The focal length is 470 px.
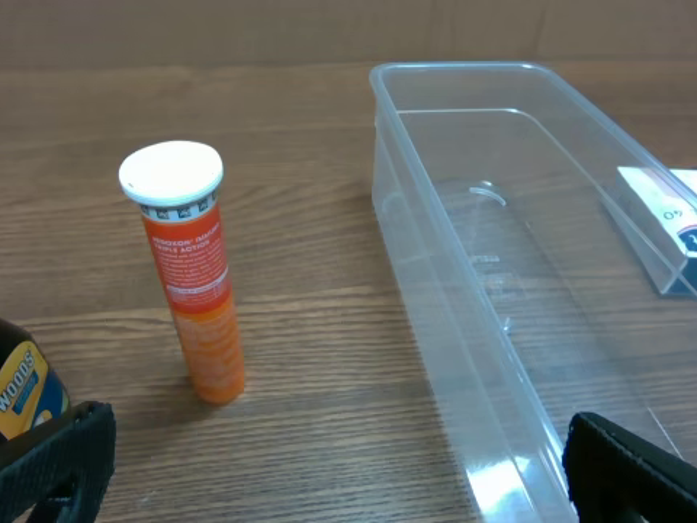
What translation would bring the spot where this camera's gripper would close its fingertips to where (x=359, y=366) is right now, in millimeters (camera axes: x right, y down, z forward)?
(9, 25, 169)

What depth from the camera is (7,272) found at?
0.978ft

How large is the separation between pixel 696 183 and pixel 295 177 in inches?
11.89

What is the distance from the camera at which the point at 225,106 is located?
474 mm

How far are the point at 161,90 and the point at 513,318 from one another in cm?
41.6

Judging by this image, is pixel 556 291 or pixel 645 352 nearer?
pixel 645 352

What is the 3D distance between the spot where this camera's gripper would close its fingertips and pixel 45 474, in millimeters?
50

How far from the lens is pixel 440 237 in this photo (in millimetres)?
203

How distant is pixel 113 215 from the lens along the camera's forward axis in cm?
34.4

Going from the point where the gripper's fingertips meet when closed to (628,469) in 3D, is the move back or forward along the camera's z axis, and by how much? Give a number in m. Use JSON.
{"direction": "back", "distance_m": 0.019}

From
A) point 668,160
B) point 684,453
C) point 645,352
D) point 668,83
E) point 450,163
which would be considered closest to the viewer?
point 684,453

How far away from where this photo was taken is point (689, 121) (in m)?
0.508

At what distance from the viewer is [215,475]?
21.7 centimetres

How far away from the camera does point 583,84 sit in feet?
1.836

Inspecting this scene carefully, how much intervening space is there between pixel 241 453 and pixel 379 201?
0.192 m

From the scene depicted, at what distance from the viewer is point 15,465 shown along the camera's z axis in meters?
0.067

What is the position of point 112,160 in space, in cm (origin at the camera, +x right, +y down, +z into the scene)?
(-20.1, -8.6, 39.5)

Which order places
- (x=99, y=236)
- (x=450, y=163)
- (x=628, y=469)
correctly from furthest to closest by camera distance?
(x=450, y=163), (x=99, y=236), (x=628, y=469)

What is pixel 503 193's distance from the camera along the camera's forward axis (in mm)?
389

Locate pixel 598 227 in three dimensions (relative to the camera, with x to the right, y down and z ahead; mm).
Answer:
(157, -21, 297)

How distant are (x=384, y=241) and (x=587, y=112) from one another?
15.2cm

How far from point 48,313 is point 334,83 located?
37.5 centimetres

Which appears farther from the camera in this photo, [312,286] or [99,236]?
[99,236]

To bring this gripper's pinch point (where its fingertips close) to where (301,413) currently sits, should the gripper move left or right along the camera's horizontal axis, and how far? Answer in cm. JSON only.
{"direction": "left", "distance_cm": 2.2}

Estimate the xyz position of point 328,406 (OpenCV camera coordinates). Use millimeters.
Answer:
(-10, 76, 246)

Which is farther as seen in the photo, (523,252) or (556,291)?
(523,252)

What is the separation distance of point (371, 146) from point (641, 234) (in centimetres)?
24.0
